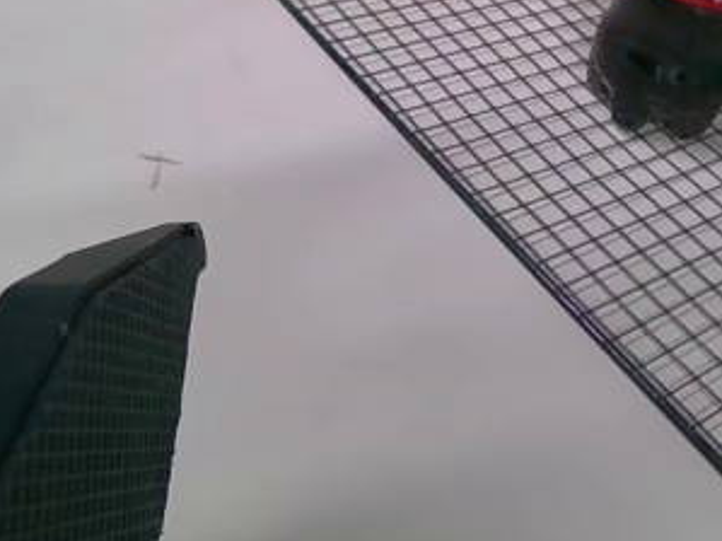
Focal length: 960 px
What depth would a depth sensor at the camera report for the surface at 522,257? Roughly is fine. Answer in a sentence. The distance between the lens and the surface at 522,257 is 33 centimetres.
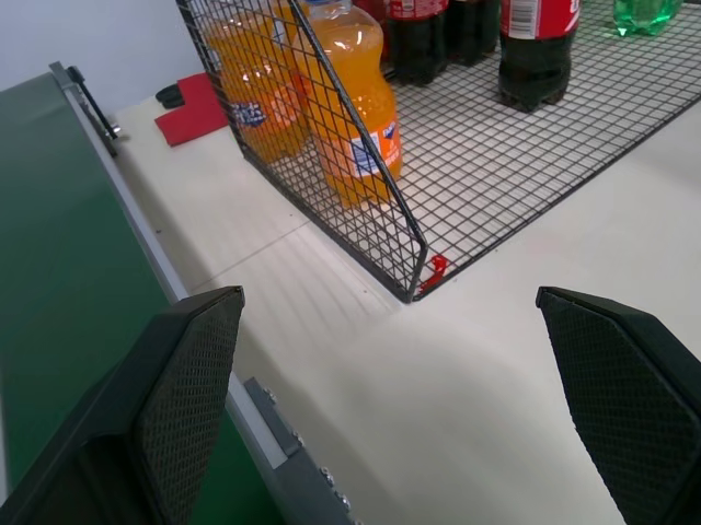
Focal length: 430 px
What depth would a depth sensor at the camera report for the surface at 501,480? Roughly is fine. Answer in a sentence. The distance between the lens and the surface at 501,480 is 19 centimetres.
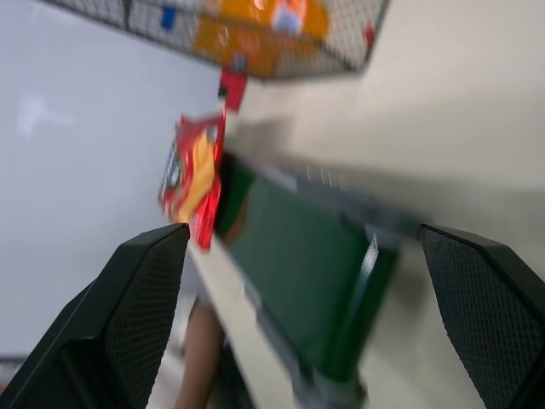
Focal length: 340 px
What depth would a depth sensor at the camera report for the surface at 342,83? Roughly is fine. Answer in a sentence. The distance between the lens and the surface at 342,83 is 30 centimetres.
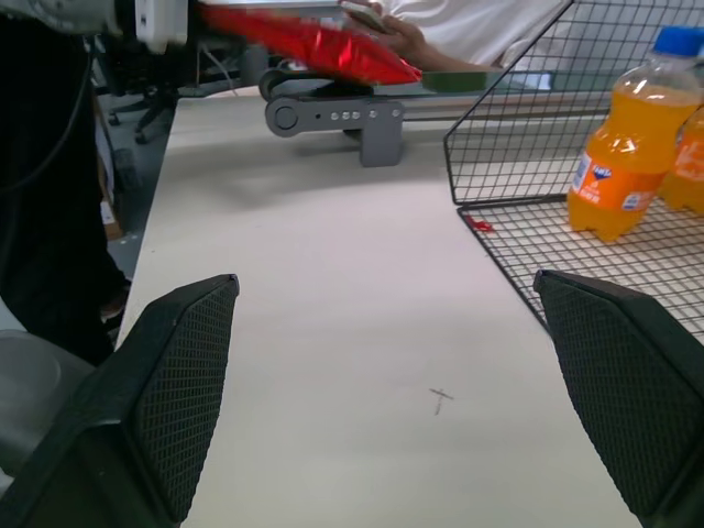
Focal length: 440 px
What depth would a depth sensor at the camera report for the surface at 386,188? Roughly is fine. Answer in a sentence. The distance between the lens and the surface at 386,188 is 43 centimetres.
